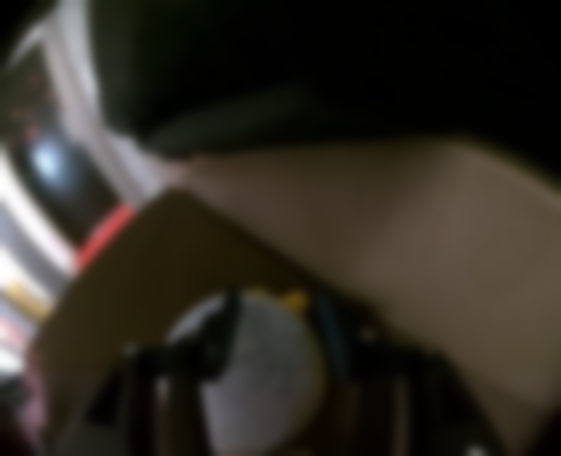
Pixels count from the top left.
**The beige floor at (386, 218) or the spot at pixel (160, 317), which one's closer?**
beige floor at (386, 218)

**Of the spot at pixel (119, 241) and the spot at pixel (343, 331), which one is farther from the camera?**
spot at pixel (119, 241)

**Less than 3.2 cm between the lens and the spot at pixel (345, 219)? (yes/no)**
no

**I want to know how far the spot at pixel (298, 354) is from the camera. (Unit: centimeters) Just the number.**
9.5

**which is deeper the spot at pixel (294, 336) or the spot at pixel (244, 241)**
spot at pixel (244, 241)

